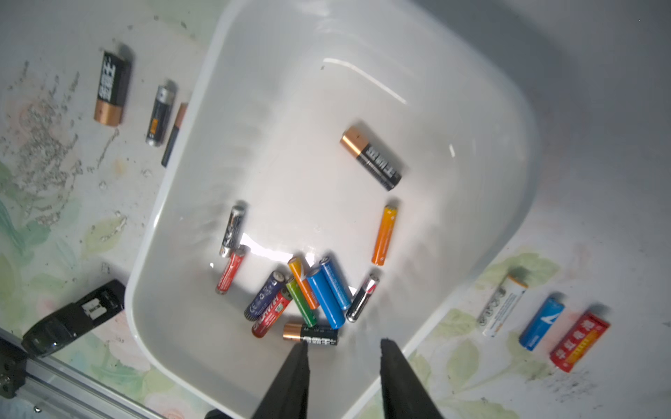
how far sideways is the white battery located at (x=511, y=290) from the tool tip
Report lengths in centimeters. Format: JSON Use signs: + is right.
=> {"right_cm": 13.0}
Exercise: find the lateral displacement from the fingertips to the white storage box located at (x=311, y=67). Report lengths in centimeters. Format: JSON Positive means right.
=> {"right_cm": -2.0}
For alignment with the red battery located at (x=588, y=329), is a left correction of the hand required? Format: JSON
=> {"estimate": false}
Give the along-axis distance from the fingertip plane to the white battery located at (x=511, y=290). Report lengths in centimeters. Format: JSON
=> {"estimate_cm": 7.3}
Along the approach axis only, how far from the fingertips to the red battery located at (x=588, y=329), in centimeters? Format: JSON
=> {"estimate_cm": 6.3}
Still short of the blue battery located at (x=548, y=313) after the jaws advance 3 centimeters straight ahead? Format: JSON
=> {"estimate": true}
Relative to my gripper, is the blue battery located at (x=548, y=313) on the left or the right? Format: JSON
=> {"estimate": "right"}
